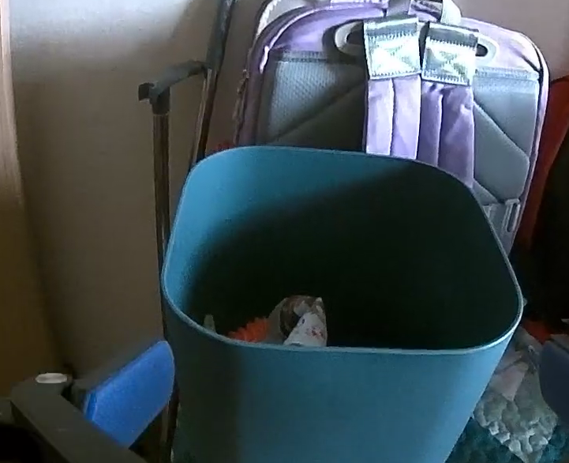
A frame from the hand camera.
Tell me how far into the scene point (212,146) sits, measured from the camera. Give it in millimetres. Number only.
743
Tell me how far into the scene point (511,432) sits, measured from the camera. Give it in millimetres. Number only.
607
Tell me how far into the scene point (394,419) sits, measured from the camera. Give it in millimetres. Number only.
340
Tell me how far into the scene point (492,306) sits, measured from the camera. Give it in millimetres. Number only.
384
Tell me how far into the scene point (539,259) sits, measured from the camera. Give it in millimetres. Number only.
702
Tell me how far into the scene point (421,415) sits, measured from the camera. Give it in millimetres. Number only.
341
